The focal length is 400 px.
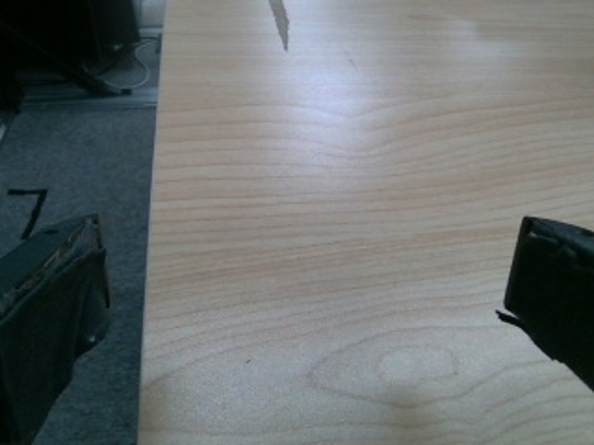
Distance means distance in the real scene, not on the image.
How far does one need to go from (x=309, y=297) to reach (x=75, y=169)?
43.71 inches

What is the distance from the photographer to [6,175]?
1.011m

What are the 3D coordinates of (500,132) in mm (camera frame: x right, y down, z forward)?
(96, -43, 199)

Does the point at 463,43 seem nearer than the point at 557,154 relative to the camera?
No

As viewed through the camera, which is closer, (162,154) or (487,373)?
(487,373)

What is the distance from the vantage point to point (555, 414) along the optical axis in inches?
4.52

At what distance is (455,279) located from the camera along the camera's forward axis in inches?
5.54

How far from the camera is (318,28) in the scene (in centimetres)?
25.4

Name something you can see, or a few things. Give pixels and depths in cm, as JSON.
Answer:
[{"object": "grey floor", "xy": [58, 167], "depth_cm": 104.6}]

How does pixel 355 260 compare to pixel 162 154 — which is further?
pixel 162 154

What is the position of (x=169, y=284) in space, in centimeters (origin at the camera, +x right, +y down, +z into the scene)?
(-4.1, 2.0, 12.7)

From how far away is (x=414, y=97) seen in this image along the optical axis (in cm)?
21.2

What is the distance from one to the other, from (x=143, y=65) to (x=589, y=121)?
1401 millimetres

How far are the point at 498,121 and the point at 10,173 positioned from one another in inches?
46.79

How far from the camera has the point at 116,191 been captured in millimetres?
1006

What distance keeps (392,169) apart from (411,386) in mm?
90

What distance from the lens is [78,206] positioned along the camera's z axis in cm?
96.7

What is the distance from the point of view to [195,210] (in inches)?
5.82
